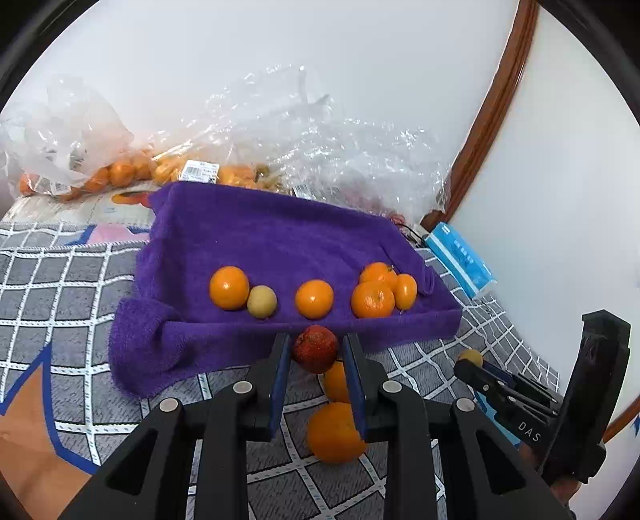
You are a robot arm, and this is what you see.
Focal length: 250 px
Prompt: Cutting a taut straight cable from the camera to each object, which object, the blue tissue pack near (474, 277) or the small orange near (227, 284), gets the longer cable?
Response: the blue tissue pack

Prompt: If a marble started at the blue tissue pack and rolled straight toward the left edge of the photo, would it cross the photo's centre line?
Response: yes

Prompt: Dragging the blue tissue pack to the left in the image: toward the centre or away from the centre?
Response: toward the centre

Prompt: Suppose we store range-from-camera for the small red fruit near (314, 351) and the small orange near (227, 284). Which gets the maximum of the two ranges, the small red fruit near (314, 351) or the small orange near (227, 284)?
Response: the small orange

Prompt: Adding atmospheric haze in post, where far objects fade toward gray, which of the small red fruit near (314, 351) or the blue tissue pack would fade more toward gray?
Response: the blue tissue pack

